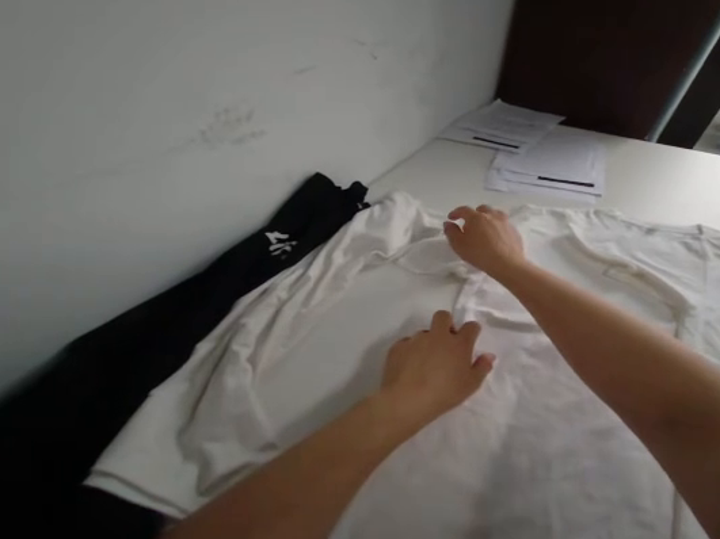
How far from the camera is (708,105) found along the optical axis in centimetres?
142.9

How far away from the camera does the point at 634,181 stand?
72.9 cm

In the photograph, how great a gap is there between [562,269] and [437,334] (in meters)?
0.265

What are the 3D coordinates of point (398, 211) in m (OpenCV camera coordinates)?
(0.060, -0.113, 0.617)

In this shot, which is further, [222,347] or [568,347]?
[222,347]

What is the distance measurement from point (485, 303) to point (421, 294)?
82 mm

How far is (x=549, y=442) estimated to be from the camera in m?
0.369

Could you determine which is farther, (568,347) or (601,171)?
(601,171)

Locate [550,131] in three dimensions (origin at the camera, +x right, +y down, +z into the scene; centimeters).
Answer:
(44.1, -42.8, 89.2)

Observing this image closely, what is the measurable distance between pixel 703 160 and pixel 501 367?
2.776 feet

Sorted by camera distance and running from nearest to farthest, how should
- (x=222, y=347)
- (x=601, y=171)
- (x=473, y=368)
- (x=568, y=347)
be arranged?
(x=568, y=347), (x=473, y=368), (x=222, y=347), (x=601, y=171)

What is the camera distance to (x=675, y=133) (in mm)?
1577

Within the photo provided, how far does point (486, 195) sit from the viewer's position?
71.2cm

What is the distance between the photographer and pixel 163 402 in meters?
0.428

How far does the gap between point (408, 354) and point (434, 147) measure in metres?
0.640

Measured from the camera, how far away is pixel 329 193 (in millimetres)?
619

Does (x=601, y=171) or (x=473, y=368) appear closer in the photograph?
(x=473, y=368)

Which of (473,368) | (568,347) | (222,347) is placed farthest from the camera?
(222,347)

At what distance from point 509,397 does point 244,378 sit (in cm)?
25.7

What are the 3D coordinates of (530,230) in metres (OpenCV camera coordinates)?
(0.257, -0.078, 0.596)

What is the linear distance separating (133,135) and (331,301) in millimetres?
317

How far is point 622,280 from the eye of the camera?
51.8cm

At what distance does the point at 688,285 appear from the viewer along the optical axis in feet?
1.641
